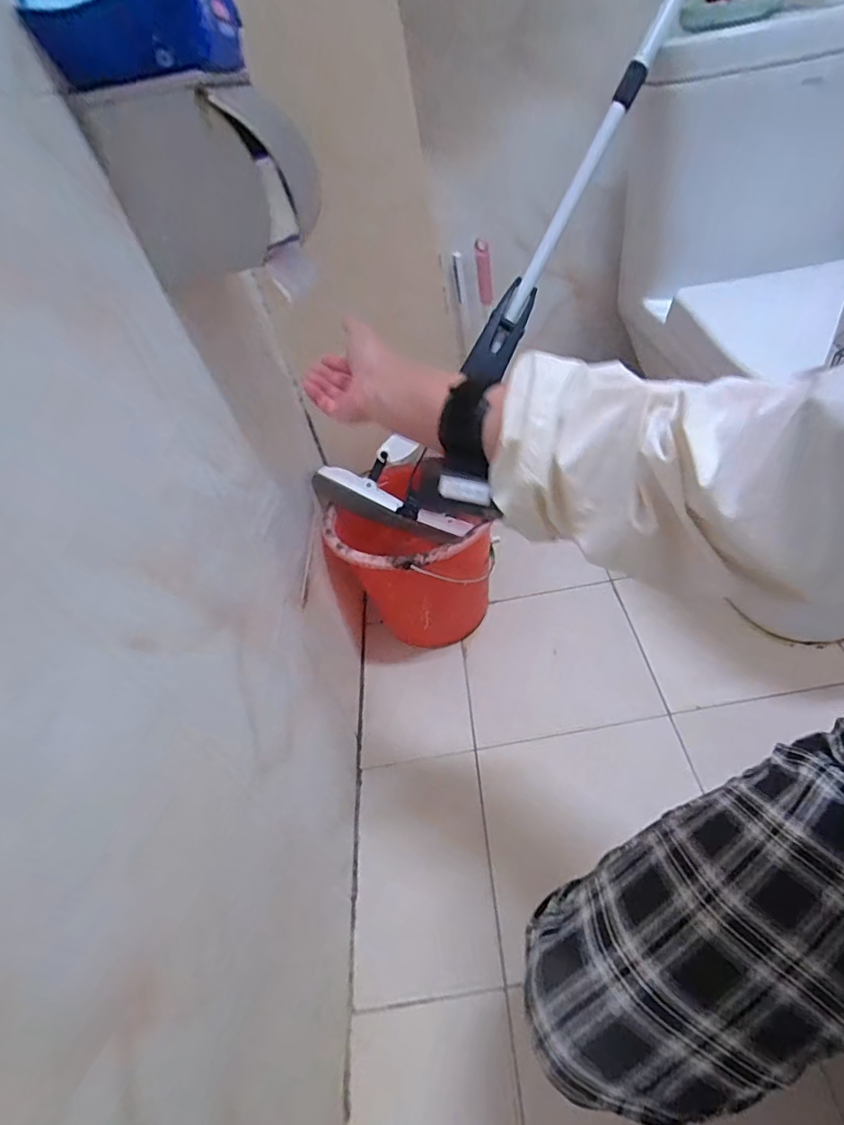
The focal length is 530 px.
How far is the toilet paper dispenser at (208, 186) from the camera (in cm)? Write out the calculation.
Edge pixels: (68, 95), (299, 290)
Physical size: about 27.5 cm
Size in pixels = sqrt((299 - 68)^2 + (290 - 95)^2) = 302 px
Distance from the camera = focal length * physical size / size in pixels = 530 * 27.5 / 302 = 48.3 cm
